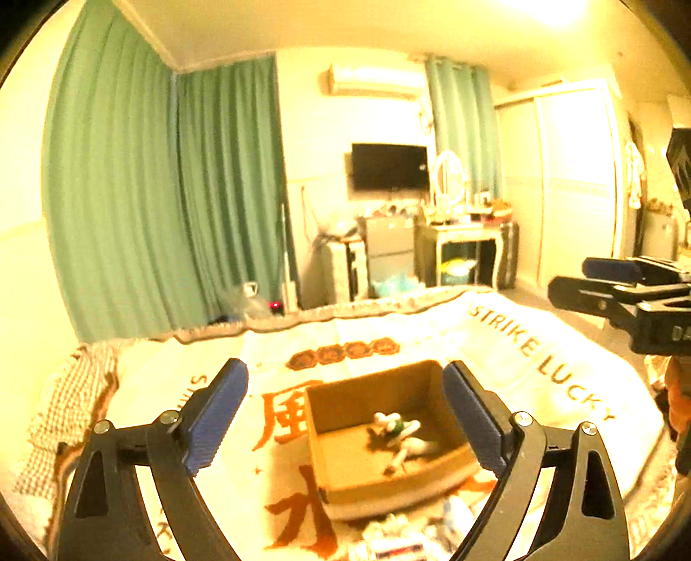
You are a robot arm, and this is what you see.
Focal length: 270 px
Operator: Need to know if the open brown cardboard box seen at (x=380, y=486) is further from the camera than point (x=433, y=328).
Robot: No
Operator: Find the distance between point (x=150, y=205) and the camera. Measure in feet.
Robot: 4.3
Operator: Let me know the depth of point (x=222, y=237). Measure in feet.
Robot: 6.7
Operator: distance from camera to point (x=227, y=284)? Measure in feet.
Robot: 7.1
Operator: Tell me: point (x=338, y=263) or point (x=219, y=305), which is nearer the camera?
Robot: point (x=338, y=263)
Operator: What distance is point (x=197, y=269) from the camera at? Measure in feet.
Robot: 6.6
